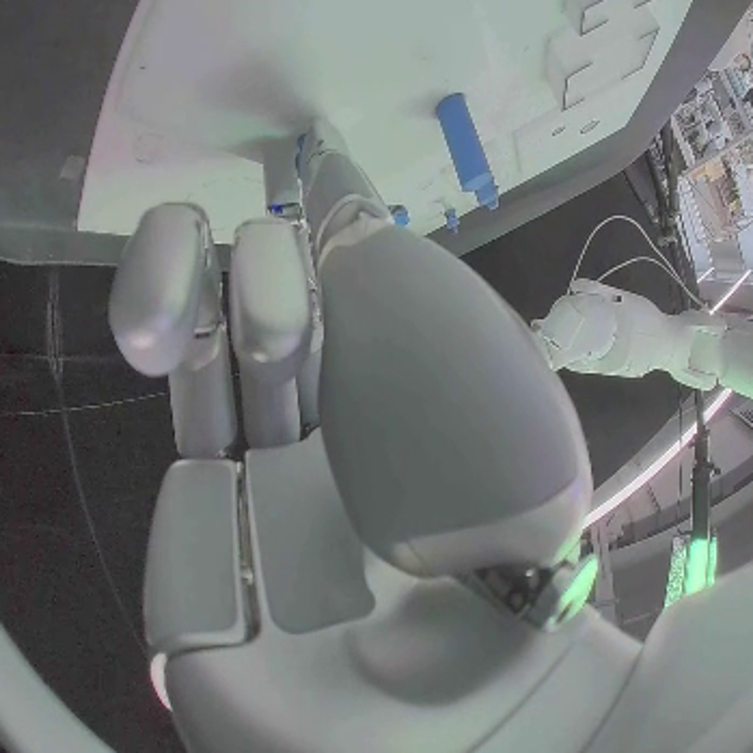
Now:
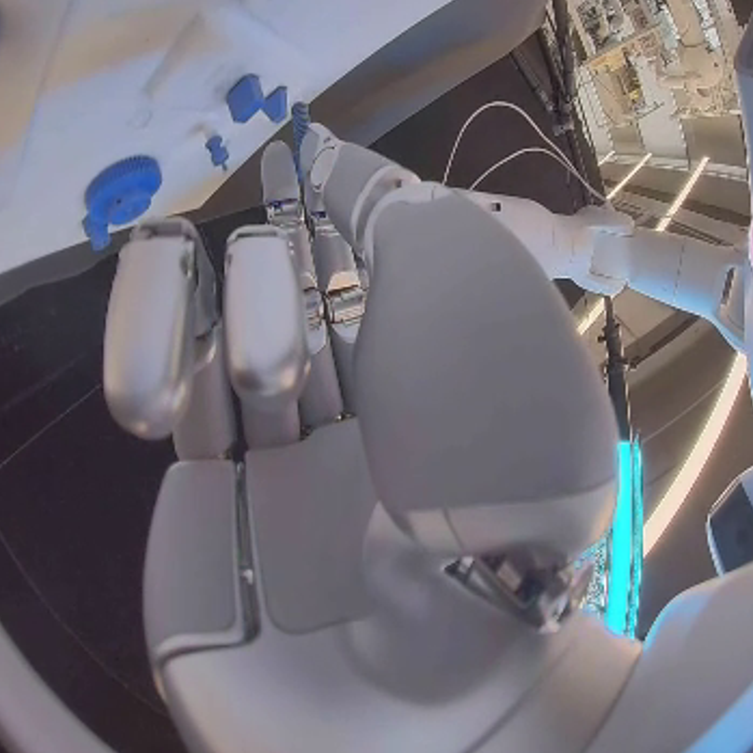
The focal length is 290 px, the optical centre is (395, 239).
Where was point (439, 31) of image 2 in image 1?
[585, 157]
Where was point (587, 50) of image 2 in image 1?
[687, 159]
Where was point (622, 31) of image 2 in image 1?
[720, 137]
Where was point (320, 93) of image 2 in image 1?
[504, 193]
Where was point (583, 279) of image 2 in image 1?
[680, 373]
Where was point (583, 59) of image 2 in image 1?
[683, 168]
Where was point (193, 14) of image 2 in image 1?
[496, 135]
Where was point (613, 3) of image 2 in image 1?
[711, 108]
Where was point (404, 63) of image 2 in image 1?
[556, 178]
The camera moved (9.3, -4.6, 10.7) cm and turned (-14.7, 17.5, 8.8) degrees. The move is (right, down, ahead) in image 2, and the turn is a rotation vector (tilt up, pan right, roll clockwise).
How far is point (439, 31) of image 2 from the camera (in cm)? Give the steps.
In image 1: (585, 157)
Lens distortion: too large to triangulate
Depth by eye ≈ 29.5 cm
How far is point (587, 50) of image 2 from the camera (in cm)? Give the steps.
In image 1: (687, 159)
Lens distortion: too large to triangulate
Depth by eye ≈ 217.0 cm
